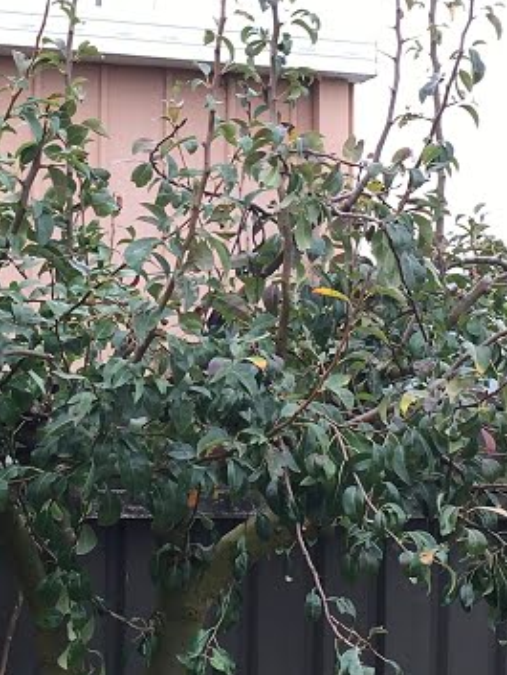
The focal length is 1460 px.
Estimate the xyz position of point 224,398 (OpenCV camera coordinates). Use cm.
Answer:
(-5, 10, 248)

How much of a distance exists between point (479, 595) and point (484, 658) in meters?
1.11

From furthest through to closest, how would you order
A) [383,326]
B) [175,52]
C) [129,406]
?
[175,52]
[383,326]
[129,406]

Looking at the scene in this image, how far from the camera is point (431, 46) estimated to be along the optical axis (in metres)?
3.04

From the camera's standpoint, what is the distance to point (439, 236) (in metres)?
3.09

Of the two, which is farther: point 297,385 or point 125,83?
point 125,83

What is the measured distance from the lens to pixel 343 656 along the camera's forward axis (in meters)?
2.52

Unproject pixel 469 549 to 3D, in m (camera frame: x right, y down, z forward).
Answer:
(0.42, 0.42, 2.94)

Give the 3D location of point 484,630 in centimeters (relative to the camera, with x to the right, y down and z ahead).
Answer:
(68, 86, 439)

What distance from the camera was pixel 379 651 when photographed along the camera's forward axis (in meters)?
4.34

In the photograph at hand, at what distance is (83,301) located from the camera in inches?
100

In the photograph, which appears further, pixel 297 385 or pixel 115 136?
pixel 115 136

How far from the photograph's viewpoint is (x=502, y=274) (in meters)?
2.92

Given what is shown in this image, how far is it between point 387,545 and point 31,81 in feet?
6.13

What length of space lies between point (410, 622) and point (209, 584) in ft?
4.29

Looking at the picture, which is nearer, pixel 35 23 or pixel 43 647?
pixel 43 647

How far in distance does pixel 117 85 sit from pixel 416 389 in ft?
9.51

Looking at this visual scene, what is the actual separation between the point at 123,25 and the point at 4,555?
2.56m

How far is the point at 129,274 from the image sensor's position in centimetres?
417

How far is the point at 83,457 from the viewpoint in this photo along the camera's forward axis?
8.19 ft

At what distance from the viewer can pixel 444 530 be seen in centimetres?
295

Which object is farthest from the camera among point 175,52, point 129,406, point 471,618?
point 175,52

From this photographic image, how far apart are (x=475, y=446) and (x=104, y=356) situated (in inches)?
33.7
